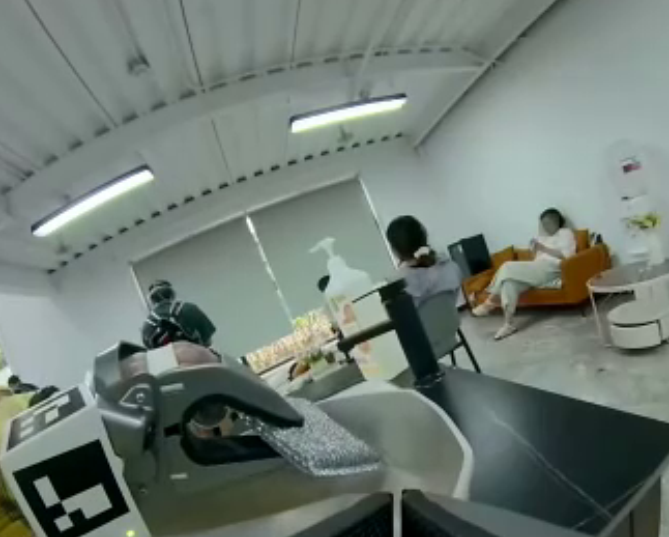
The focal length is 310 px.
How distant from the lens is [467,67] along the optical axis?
117.02 inches

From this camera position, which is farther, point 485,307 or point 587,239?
point 485,307

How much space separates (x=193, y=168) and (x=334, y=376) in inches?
137.56

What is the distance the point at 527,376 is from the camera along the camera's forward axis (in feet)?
5.667

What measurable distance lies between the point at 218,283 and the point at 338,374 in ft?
12.713

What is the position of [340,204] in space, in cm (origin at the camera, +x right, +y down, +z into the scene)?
(8.1, -95.8, 476.6)

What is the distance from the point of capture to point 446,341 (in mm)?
1740

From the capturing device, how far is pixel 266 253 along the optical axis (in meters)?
4.528

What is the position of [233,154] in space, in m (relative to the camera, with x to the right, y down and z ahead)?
(-1.189, -1.335, 3.698)

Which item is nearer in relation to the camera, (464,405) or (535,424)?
(535,424)

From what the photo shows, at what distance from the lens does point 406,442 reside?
0.229 metres

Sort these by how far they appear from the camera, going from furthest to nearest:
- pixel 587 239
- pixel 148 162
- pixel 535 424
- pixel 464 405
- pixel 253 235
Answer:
1. pixel 253 235
2. pixel 148 162
3. pixel 587 239
4. pixel 464 405
5. pixel 535 424

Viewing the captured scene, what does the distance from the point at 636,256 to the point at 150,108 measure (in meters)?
4.007

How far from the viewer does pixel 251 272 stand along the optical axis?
175.97 inches

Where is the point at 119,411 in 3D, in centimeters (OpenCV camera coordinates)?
(-11.9, 7.0, 14.6)

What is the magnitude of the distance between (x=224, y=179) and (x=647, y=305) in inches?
181.73

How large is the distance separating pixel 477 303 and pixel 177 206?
4.159 metres

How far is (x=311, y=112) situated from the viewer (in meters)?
2.824

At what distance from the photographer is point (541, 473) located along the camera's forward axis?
180 millimetres

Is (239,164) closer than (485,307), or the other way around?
(485,307)

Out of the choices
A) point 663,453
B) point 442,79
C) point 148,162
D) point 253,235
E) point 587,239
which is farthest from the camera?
point 253,235

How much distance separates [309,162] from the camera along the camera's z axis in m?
4.646

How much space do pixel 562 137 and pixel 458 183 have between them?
1.770 meters
